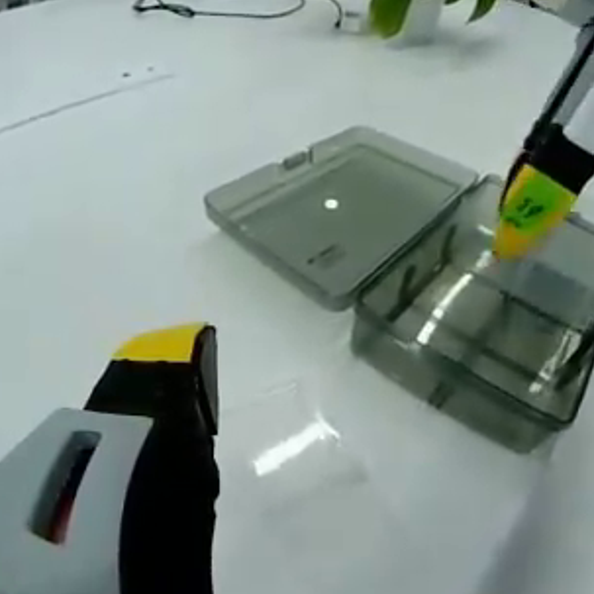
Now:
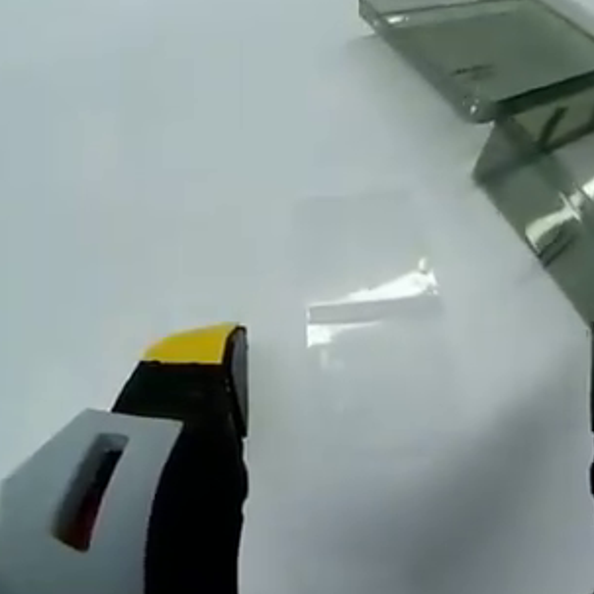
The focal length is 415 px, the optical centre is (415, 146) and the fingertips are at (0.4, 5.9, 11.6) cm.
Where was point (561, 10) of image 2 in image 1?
[393, 152]
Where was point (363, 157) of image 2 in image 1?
[246, 360]
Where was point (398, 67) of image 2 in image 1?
[251, 262]
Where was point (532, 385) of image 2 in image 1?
[458, 506]
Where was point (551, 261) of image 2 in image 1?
[443, 402]
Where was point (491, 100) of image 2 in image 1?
[344, 293]
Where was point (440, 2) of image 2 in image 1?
[277, 182]
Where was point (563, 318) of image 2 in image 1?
[469, 444]
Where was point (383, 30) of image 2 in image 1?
[229, 229]
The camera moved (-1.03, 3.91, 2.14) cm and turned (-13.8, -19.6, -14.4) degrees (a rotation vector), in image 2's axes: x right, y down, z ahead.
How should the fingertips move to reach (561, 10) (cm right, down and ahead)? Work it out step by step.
Match in image 1: (393, 152)
Lens distortion: too large to triangulate
Depth: about 29.2 cm
Right of the camera: about 11.2 cm
Down from the camera: about -10.4 cm
From the fingertips = (right, down, depth) - fingertips = (11.2, -10.4, 29.2) - (0.4, 5.9, 11.6) = (10.8, -16.3, 17.6) cm
Between the fingers? no
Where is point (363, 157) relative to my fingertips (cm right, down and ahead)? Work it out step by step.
Match in image 1: (246, 360)
Lens distortion: too large to triangulate
Depth: about 19.4 cm
Right of the camera = (x - centre x) * depth / focal length = (363 - 415) * 19.4 / 415 = -2.4 cm
Down from the camera = (y - centre y) * depth / focal length = (157 - 146) * 19.4 / 415 = 0.5 cm
From the fingertips = (right, down, depth) - fingertips = (-2.4, 0.5, 19.4) - (0.4, 5.9, 11.6) = (-2.8, -5.4, 7.8) cm
Between the fingers? no
